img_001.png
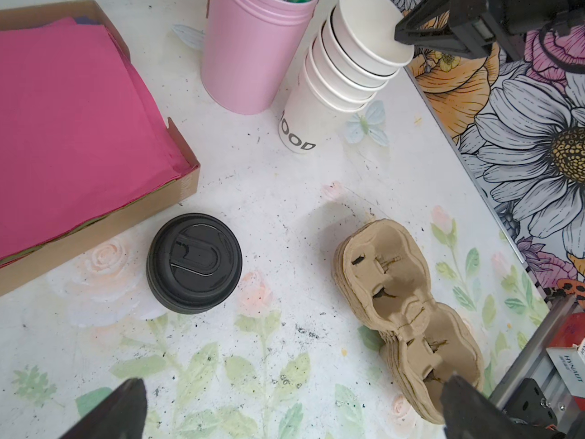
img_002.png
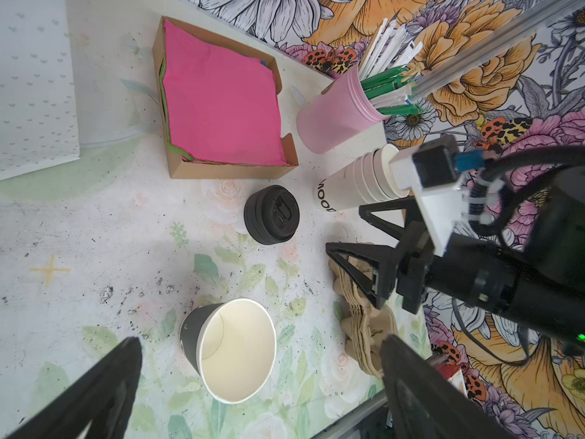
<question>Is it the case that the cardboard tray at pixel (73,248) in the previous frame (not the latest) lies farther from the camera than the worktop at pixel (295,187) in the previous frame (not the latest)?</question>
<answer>No.</answer>
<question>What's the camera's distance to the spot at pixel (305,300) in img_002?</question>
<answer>0.456 m.</answer>
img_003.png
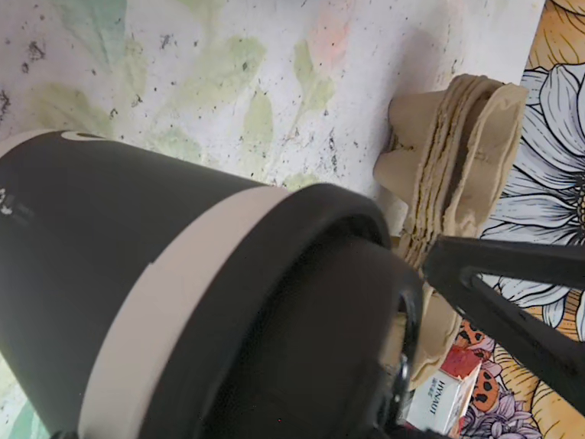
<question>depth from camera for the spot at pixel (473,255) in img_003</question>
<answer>0.167 m.</answer>
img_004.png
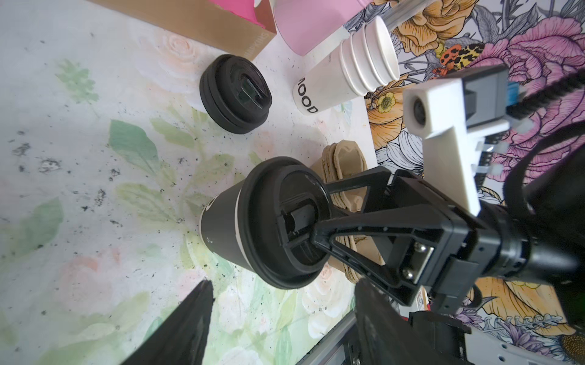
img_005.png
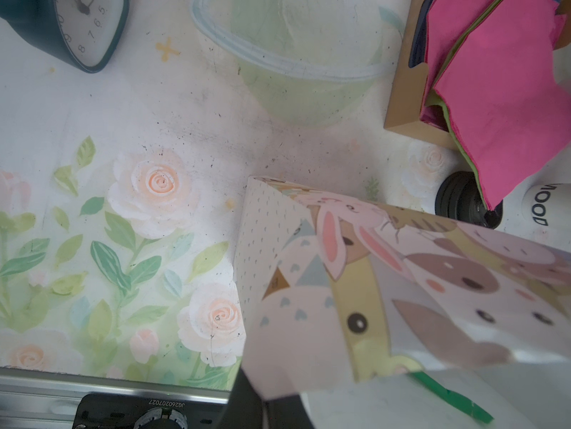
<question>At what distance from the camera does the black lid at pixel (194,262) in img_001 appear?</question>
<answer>0.293 m.</answer>
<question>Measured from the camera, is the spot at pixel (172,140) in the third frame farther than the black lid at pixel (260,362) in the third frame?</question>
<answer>Yes.</answer>
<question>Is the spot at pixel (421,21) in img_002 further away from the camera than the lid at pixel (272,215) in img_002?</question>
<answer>Yes.</answer>
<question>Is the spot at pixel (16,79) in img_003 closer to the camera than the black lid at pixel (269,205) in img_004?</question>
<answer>No.</answer>
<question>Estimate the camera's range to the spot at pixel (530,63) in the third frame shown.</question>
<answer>0.740 m.</answer>
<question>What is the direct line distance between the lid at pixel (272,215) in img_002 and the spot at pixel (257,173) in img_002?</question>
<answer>0.074 m.</answer>
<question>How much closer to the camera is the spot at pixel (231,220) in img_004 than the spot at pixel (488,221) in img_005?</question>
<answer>0.236 m.</answer>
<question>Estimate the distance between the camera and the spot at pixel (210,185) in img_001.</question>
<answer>0.369 m.</answer>
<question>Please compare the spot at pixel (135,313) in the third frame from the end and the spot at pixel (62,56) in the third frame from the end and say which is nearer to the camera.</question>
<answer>The spot at pixel (135,313) in the third frame from the end.</answer>
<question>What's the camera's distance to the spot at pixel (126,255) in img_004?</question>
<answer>0.168 m.</answer>
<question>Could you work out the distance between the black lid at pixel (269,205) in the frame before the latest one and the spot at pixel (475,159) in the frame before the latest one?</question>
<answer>0.141 m.</answer>
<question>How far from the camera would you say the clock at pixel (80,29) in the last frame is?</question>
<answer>0.186 m.</answer>
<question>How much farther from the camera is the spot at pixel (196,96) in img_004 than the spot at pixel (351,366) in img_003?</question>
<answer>0.151 m.</answer>
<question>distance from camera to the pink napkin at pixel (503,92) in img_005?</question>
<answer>0.340 m.</answer>
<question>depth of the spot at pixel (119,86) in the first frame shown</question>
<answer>0.320 m.</answer>
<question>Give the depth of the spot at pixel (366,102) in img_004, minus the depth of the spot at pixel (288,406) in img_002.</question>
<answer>0.359 m.</answer>
